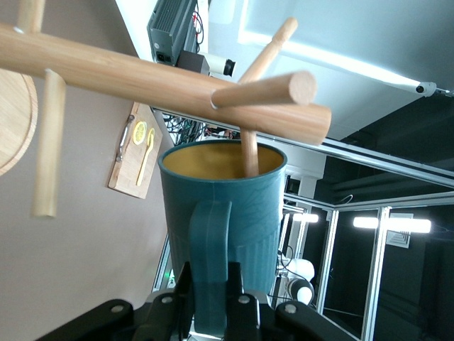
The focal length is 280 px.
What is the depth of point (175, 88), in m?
0.15
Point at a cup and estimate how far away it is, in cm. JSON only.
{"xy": [223, 213], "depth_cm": 13.2}
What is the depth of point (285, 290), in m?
1.28
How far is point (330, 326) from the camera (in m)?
0.10
